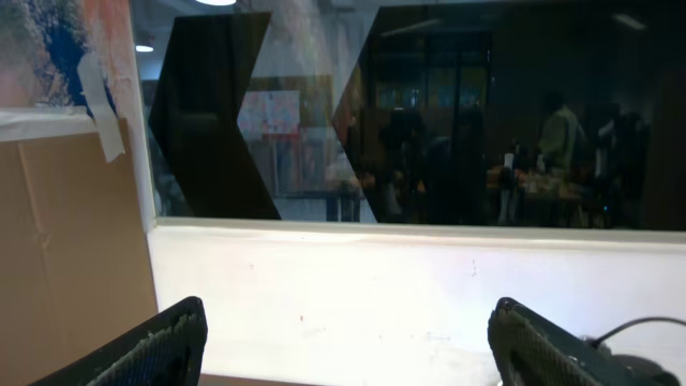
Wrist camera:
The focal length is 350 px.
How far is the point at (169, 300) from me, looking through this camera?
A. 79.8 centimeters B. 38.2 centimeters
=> A
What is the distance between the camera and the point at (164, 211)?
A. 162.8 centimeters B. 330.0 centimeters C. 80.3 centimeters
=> C
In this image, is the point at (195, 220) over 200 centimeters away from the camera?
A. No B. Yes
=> A
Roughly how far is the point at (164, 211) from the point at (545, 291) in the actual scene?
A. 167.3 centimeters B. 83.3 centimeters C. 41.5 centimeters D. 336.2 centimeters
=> B
